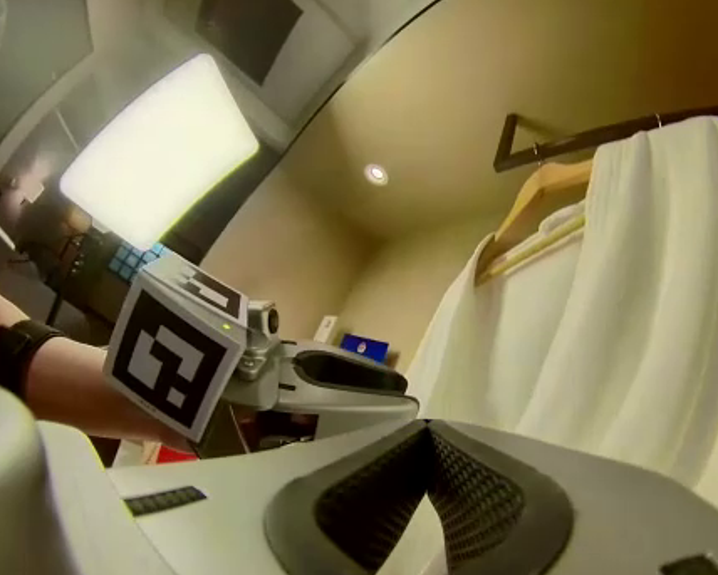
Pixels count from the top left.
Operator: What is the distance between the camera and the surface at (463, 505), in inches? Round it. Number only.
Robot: 3
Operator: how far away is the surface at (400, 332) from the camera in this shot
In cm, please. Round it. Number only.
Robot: 76
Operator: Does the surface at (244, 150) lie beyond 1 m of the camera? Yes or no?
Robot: No
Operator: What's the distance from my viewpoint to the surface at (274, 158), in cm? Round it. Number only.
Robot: 112
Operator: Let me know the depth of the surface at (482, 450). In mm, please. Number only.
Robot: 70
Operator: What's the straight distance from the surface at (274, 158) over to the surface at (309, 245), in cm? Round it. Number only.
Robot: 46
